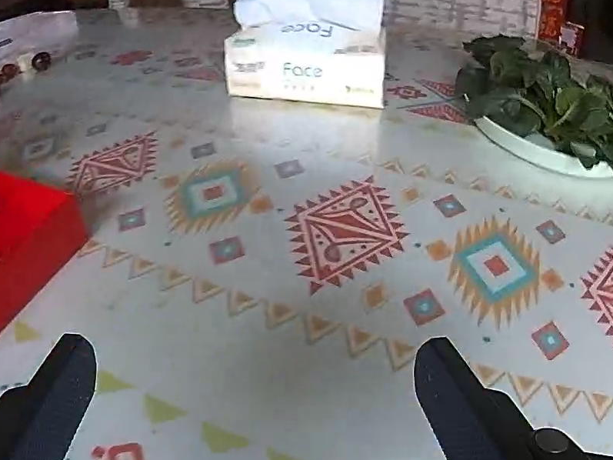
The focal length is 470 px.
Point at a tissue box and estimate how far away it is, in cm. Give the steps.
Location: (301, 61)
Edge pixels: (225, 54), (384, 68)
Size in pixels = sqrt((384 - 225)^2 + (68 - 54)^2) = 160 px
True size ≈ 13.6 cm
Distance from the camera = focal length * true size / size in pixels = 470 * 13.6 / 160 = 40.0 cm
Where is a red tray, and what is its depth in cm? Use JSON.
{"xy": [44, 221], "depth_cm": 24.7}
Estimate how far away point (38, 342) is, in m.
0.223
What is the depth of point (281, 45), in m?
0.382
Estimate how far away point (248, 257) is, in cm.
26.4
